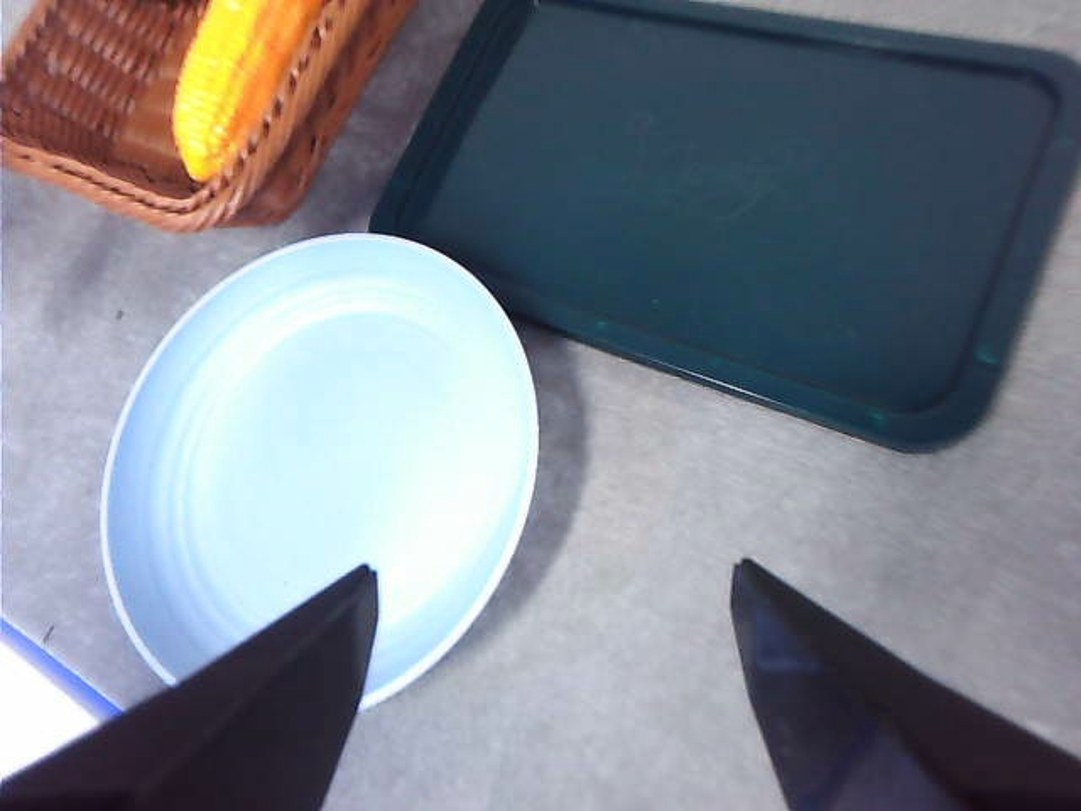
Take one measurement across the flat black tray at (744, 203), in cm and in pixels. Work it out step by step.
Actual size ≈ 27.1 cm
Opposite edges: (447, 72), (1041, 274)
Size in pixels = √((1041 − 447)² + (274 − 72)²) = 627 px
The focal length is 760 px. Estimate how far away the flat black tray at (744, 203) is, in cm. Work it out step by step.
Distance = focal length × actual size ÷ size in pixels = 760 × 27.1 ÷ 627 = 32.8 cm
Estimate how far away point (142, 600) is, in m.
0.320
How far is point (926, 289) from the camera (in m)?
0.275
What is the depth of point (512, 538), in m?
0.268
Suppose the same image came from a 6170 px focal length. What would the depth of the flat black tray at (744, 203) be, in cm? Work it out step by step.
Distance = focal length × actual size ÷ size in pixels = 6170 × 27.1 ÷ 627 = 266.7 cm
